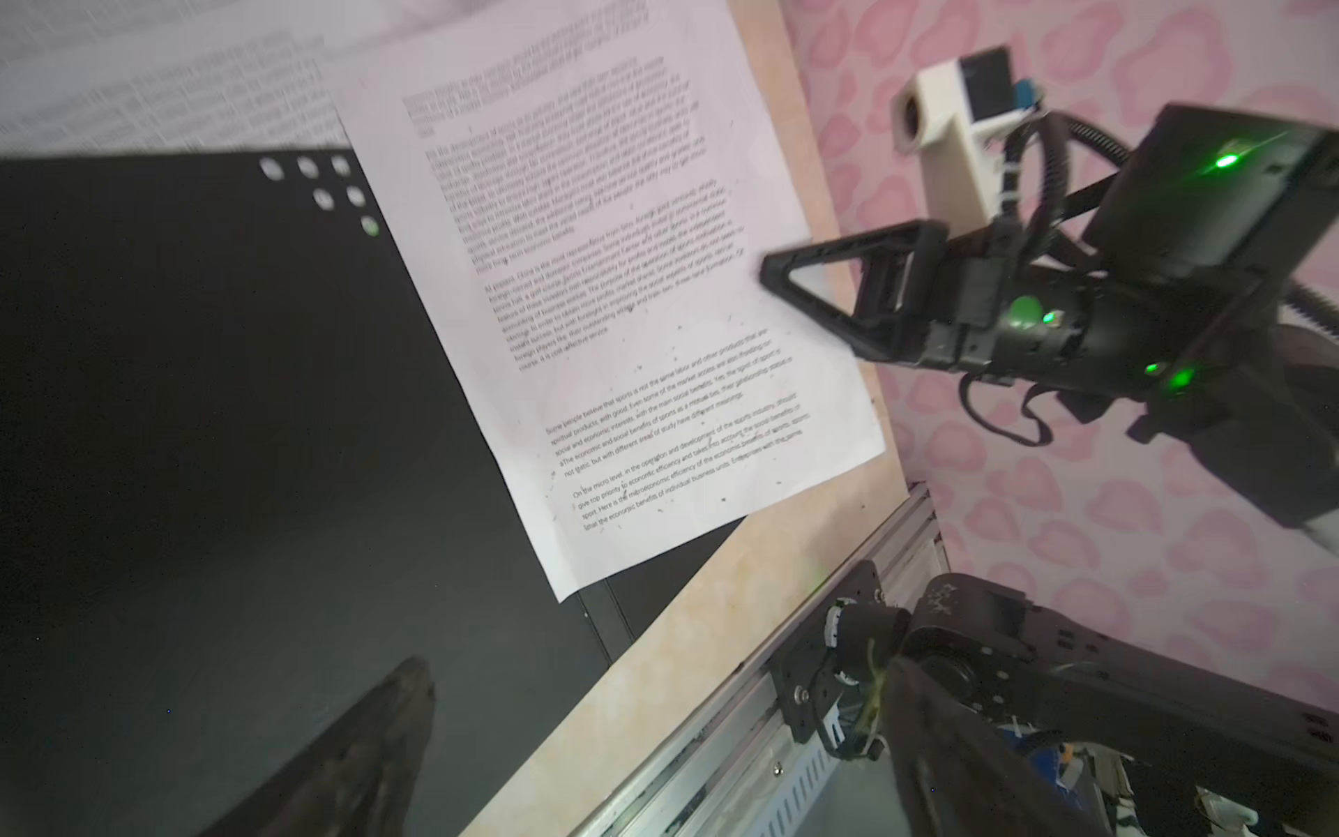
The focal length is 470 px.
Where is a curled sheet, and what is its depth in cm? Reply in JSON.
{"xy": [565, 141], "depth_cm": 25.8}
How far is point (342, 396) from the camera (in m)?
0.22
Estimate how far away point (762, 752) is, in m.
0.36
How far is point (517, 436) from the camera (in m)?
0.27
